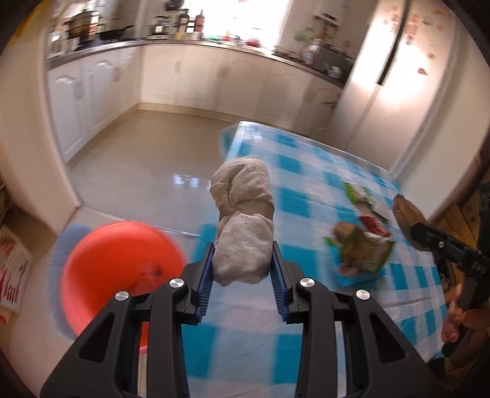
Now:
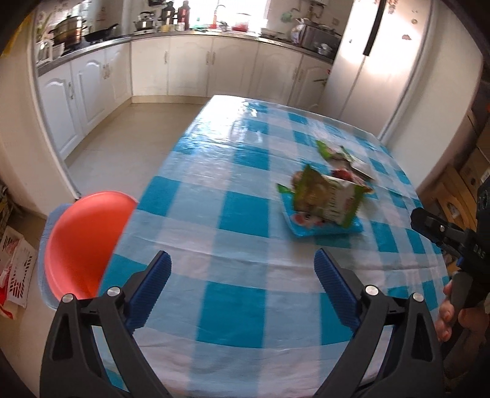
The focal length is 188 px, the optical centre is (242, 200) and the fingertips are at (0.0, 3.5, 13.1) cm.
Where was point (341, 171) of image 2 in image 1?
[367, 217]
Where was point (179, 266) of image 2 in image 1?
[250, 324]
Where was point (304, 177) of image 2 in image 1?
[351, 236]
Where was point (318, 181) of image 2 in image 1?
[361, 239]
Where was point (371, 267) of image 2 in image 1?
[391, 304]
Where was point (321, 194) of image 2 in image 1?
[363, 250]
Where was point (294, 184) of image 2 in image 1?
[336, 236]
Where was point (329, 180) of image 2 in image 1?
[369, 238]
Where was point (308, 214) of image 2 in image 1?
[349, 265]
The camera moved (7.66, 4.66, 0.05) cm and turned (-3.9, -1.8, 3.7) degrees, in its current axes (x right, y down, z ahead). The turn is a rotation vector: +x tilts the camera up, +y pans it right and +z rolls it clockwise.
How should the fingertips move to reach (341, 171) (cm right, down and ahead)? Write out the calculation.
Match in image 1: (367, 217)
Lens distortion: too large to triangulate
Depth by eye: about 29.2 cm
Right of the camera: about 17.1 cm
Down from the camera: about -4.9 cm
Offset = (right, down, depth) - fingertips = (17.1, -4.9, 29.2) - (0.0, 3.5, 13.1) = (17.1, -8.4, 16.1) cm
Between the fingers? no
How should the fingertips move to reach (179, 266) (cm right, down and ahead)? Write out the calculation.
Match in image 1: (250, 324)
Lens distortion: too large to triangulate
Depth by eye: about 15.8 cm
Right of the camera: about -5.8 cm
Down from the camera: about 6.1 cm
Offset = (right, down, depth) - fingertips = (-5.8, 6.1, 15.8) - (0.0, 3.5, 13.1) = (-5.8, 2.6, 2.7) cm
Between the fingers? no
